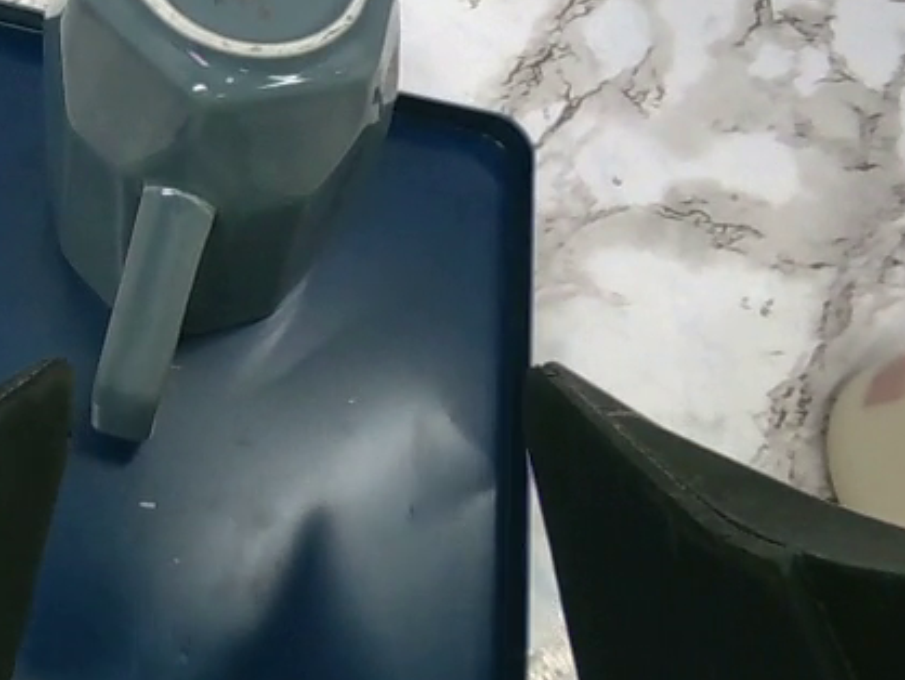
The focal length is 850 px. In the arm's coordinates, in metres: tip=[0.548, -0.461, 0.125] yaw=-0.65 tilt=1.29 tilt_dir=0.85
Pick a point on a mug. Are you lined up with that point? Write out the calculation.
Mug: pixel (224, 27)
Spot straight below the gripper: (230, 477)
Gap right in the image ≈ -0.018 m
Gap up in the image ≈ 0.059 m
Image right, in the arm's axes = (cos(yaw), sin(yaw)) = (cos(-0.65), sin(-0.65)) = (0.796, -0.605)
Image up, in the arm's axes = (-sin(yaw), cos(yaw)) = (0.605, 0.796)
Move = gap right × image right + gap up × image up = -0.018 × (0.796, -0.605) + 0.059 × (0.605, 0.796) = (0.021, 0.058) m
New position = tip + move = (0.548, -0.461) + (0.021, 0.058) = (0.569, -0.403) m
Length of the move = √(0.021² + 0.058²) = 0.062 m
Lined up (within 0.02 m)? 0.062 ≥ 0.02, so no
